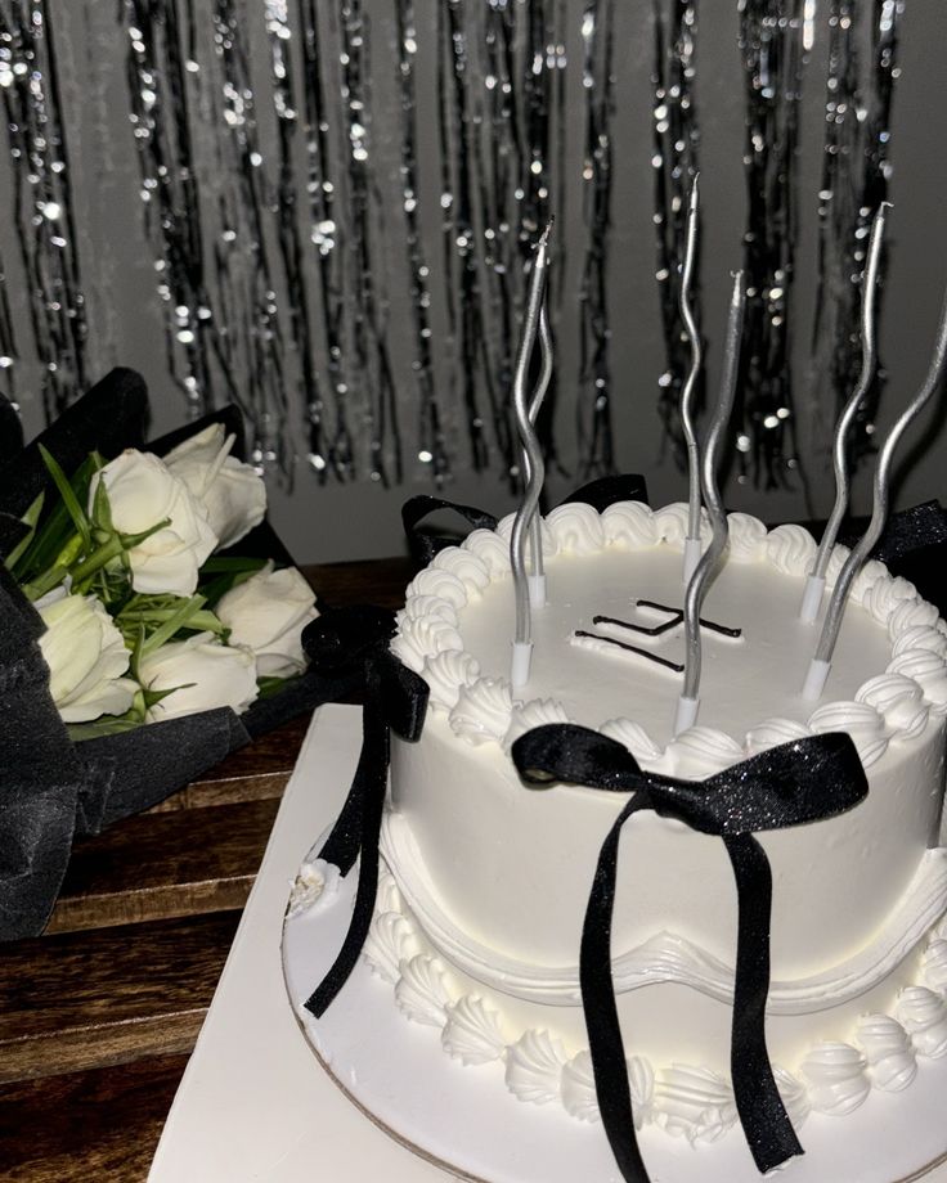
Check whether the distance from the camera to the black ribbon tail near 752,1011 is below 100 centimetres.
yes
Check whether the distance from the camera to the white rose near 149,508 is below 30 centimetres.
no
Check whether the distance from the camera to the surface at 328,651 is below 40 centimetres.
no
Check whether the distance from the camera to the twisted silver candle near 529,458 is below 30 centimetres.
no
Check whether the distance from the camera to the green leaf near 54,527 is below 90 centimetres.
yes
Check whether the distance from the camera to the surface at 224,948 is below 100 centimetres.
yes
